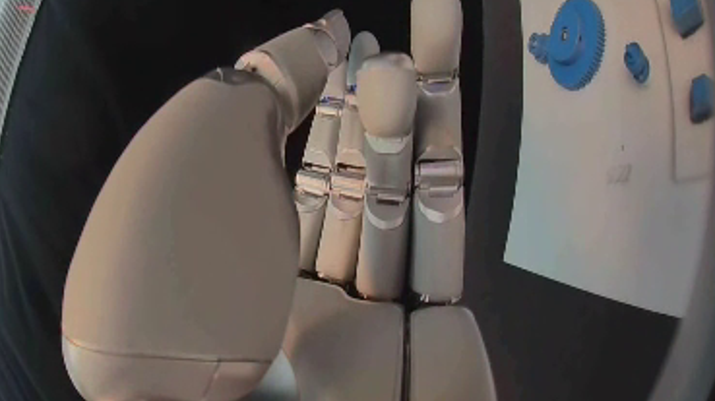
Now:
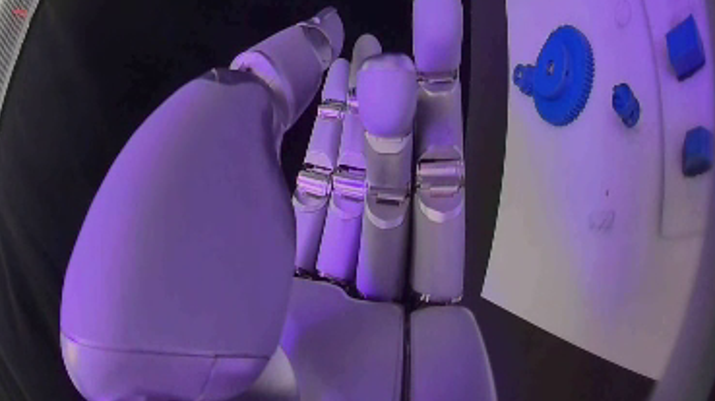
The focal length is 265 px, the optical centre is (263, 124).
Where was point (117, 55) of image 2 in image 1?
[125, 45]
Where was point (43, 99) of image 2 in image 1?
[50, 94]
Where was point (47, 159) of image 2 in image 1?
[55, 154]
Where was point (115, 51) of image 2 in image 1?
[123, 42]
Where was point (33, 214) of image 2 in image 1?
[43, 209]
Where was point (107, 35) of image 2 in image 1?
[114, 27]
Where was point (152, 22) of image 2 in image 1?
[160, 11]
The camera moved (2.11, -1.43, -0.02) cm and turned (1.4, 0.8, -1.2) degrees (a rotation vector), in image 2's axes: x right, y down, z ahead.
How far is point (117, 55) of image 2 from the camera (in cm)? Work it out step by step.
In image 1: (125, 45)
Lens distortion: too large to triangulate
Depth ≈ 76.7 cm
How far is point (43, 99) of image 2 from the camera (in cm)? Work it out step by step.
In image 1: (50, 94)
Lens distortion: too large to triangulate
Depth ≈ 83.9 cm
